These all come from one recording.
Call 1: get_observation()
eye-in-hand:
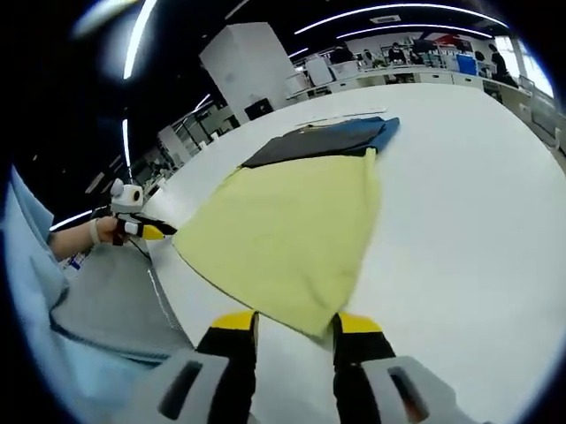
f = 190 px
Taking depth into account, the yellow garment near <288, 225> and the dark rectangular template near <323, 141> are twenty-one centimetres apart.
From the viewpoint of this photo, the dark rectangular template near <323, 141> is thirty-three centimetres away.
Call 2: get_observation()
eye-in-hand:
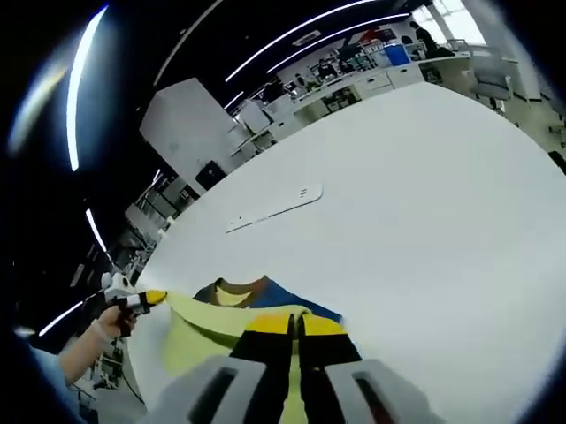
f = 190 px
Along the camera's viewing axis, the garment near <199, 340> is twenty-three centimetres out.
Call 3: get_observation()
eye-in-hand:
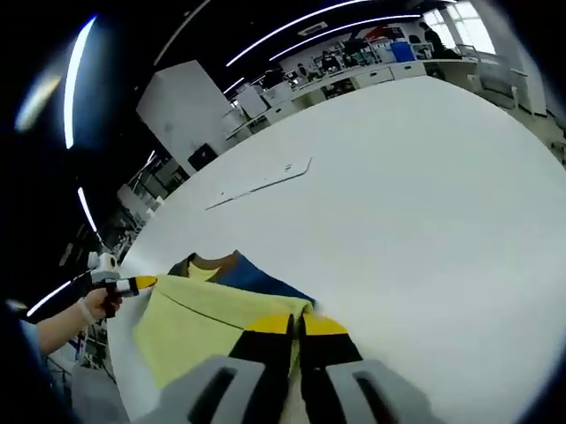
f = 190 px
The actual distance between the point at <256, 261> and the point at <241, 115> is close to two hundred fifty-five centimetres.
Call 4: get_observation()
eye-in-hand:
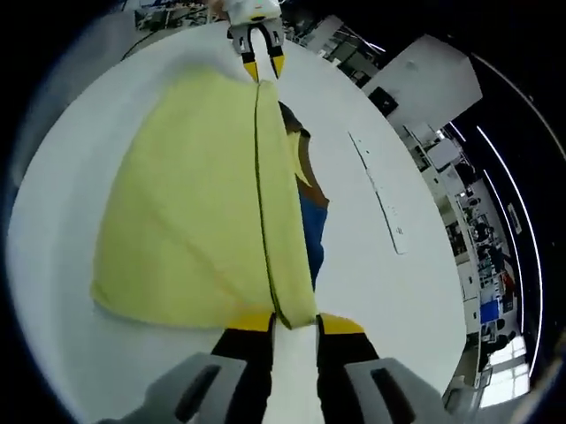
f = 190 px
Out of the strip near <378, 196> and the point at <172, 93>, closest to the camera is the point at <172, 93>.
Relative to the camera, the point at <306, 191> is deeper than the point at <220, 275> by eight centimetres.
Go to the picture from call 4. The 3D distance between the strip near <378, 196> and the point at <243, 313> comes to thirty centimetres.
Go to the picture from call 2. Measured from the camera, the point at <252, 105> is one hundred ninety-one centimetres away.
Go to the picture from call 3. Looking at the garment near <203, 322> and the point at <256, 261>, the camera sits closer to the garment near <203, 322>.
